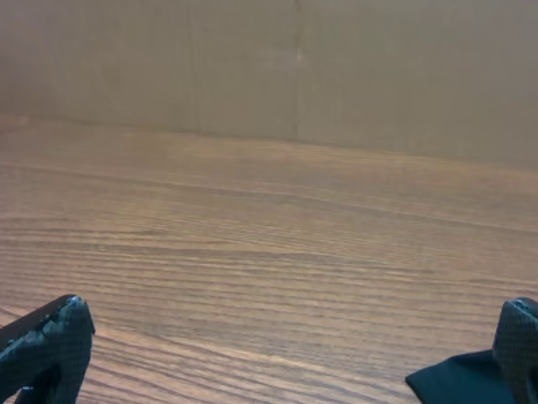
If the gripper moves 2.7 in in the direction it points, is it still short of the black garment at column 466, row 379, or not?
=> Yes.
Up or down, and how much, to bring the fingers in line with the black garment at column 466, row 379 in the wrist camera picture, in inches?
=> 7.1 in down.
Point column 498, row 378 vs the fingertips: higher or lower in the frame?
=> In the frame, point column 498, row 378 appears lower than the fingertips.
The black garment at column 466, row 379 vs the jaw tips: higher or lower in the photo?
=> The black garment at column 466, row 379 is lower in the photo.
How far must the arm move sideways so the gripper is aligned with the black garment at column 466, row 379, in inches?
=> Estimate: 4.5 in to the right.
